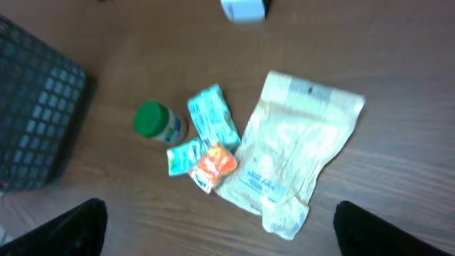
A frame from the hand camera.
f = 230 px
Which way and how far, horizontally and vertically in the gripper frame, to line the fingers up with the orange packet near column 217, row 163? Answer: left 1.5 centimeters, down 13.4 centimeters
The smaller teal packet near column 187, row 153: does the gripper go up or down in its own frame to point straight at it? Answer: down
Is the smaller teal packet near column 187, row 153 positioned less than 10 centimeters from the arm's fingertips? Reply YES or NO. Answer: NO
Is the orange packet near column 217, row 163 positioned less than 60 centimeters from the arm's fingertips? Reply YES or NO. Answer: YES
